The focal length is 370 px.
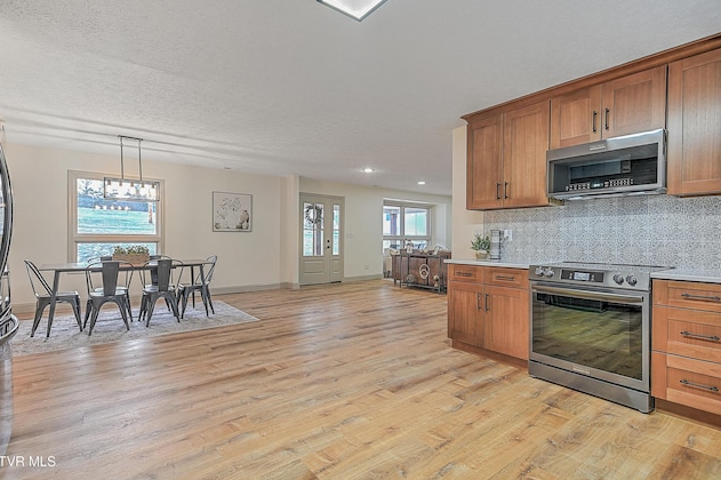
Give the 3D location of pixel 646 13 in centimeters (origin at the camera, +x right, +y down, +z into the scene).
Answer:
(163, -129, 208)

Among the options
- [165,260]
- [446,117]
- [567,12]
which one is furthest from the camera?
[165,260]

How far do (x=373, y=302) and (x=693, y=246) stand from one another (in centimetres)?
455

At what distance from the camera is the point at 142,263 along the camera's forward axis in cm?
483

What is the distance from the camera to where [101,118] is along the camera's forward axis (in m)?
4.12

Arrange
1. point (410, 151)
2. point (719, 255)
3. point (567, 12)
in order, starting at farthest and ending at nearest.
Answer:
point (410, 151) → point (719, 255) → point (567, 12)

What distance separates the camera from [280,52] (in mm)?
2624

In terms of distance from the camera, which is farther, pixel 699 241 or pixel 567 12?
pixel 699 241

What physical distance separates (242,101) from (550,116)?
2841 millimetres

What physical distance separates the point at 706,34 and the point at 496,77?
1.27 meters

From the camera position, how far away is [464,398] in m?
2.62

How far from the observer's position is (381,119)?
13.5 ft

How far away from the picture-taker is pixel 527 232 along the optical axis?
3.69m

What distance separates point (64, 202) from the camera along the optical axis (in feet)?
19.2

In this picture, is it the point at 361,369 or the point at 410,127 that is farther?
the point at 410,127

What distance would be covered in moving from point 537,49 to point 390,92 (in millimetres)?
1253

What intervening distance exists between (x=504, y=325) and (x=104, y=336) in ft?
14.0

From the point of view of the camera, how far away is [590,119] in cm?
296

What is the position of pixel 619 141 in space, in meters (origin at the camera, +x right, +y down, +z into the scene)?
(1.94, -0.74, 2.74)

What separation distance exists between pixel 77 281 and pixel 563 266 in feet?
22.8

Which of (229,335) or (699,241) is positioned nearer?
(699,241)

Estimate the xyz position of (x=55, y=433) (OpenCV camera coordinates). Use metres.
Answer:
(-1.76, 1.12, 2.13)

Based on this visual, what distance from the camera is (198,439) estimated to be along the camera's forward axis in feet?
6.81
